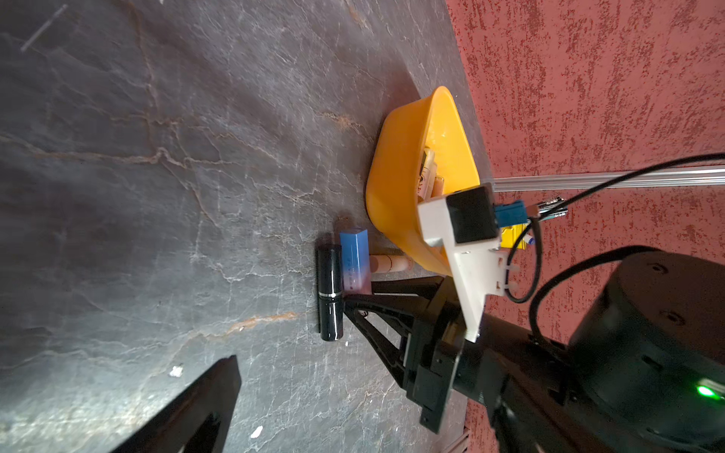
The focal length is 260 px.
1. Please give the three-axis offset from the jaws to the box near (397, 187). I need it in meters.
0.034 m right, 0.010 m up and 0.162 m forward in the hand's frame.
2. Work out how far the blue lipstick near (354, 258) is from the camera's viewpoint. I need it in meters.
I'd estimate 0.225 m.
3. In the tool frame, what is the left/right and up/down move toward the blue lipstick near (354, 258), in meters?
The sideways and vertical offset from the gripper's axis to the blue lipstick near (354, 258) is 0.004 m left and 0.039 m down.
